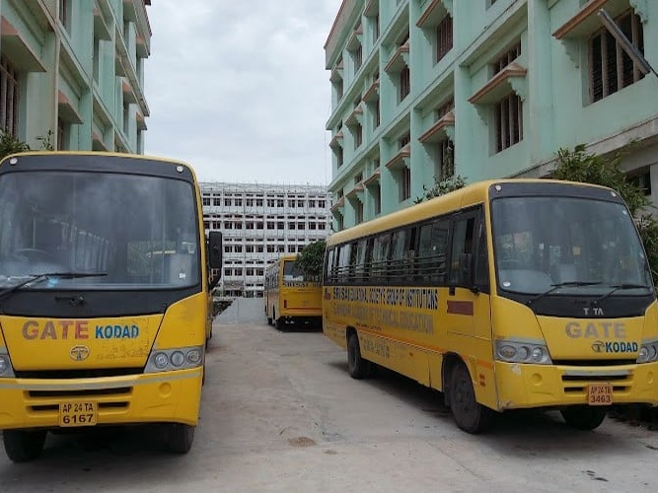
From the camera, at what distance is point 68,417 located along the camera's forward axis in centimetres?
496

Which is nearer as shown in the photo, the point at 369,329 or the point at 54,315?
the point at 54,315

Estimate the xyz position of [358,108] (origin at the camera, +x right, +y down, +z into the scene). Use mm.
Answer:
(1556, -7238, 32431)

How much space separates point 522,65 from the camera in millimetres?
14532

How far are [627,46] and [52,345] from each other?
28.3ft

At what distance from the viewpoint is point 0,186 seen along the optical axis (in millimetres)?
5573

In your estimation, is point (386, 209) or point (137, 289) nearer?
point (137, 289)

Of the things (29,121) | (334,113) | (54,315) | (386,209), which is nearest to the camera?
(54,315)

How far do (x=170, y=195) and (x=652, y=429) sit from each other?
6.29 meters

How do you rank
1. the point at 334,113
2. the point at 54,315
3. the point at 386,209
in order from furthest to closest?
the point at 334,113 → the point at 386,209 → the point at 54,315

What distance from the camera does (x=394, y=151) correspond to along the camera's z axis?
27.5 metres

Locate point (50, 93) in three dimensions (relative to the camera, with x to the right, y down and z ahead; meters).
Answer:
(-6.59, -3.64, 14.51)

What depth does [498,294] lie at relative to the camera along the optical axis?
6349 mm

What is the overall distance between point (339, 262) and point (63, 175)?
7.76 metres

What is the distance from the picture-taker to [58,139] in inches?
657

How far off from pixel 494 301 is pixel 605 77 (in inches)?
291

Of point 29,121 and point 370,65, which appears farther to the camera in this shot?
point 370,65

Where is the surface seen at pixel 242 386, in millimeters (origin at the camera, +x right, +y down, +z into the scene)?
(-1511, 2429, 10699)

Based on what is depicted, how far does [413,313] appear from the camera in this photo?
28.5 ft

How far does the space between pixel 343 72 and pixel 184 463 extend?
33825 millimetres

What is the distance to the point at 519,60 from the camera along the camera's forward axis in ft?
48.4

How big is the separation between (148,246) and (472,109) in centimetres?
1410

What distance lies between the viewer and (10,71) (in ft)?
43.9
